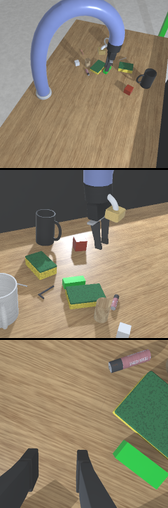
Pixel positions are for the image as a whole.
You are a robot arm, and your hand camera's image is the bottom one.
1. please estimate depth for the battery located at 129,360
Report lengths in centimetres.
Its depth is about 19.6 cm.
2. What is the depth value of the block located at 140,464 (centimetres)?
Estimated at 19.2 cm.
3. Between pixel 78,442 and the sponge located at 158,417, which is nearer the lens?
That would be the sponge located at 158,417.
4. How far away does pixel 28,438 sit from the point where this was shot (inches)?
Maybe 8.6 in.
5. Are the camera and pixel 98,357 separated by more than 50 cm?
no
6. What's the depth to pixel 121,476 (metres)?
Around 0.216 m.
